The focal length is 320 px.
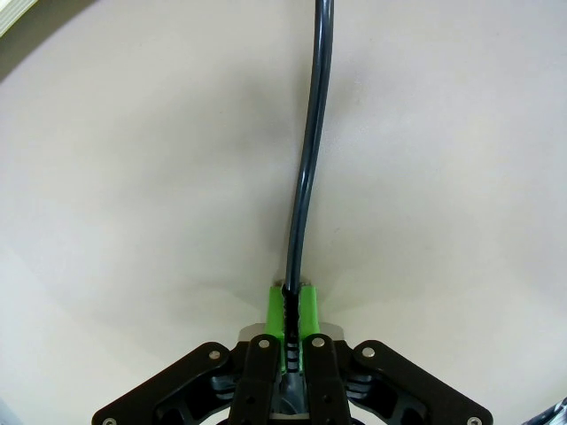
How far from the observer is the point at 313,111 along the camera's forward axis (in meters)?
0.13

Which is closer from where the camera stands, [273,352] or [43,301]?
[273,352]

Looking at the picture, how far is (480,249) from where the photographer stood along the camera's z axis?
0.15 meters

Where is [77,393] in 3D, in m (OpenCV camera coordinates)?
(-0.174, 0.146, 0.203)

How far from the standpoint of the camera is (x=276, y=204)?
14.6 centimetres

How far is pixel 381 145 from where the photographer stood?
135 millimetres

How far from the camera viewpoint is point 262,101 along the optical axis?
131 mm

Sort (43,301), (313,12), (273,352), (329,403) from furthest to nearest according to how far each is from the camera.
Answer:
(43,301) > (313,12) > (273,352) > (329,403)

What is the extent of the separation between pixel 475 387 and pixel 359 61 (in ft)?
0.73

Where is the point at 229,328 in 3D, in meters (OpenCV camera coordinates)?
(-0.030, 0.060, 0.168)

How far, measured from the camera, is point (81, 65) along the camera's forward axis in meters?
0.13

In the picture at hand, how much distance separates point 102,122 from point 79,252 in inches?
3.01

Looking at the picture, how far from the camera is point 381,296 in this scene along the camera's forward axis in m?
0.16

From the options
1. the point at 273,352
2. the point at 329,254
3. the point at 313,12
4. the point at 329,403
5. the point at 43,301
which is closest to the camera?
the point at 329,403

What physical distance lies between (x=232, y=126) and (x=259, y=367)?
9.8 cm

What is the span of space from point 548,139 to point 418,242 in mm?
96

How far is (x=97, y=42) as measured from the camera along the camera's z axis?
0.403 feet

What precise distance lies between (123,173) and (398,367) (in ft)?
0.47

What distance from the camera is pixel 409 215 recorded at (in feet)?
0.47

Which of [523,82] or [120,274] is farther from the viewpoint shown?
[120,274]

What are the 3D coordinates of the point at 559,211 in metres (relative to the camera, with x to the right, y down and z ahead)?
(0.161, -0.005, 0.138)

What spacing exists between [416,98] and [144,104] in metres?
0.12

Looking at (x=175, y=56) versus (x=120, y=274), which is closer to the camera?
(x=175, y=56)
